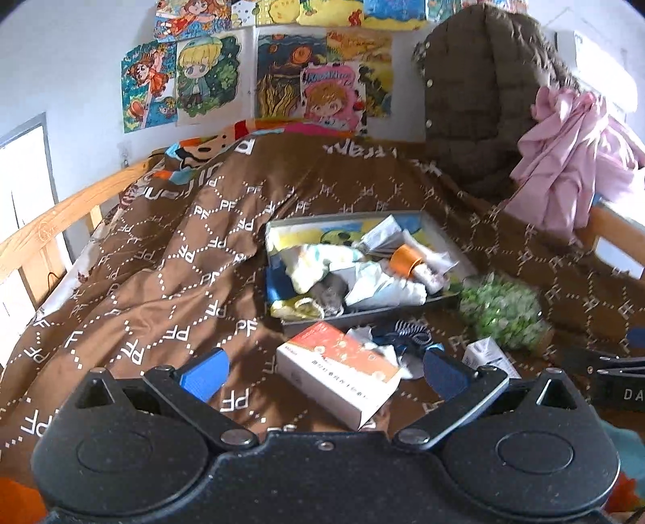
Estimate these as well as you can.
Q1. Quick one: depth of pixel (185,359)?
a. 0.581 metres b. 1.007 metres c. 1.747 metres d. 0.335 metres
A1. d

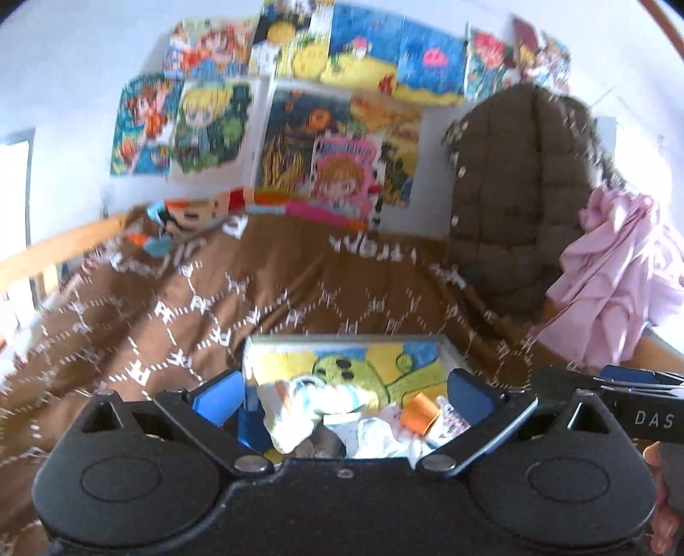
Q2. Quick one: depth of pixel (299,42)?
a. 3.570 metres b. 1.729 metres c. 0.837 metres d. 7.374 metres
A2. c

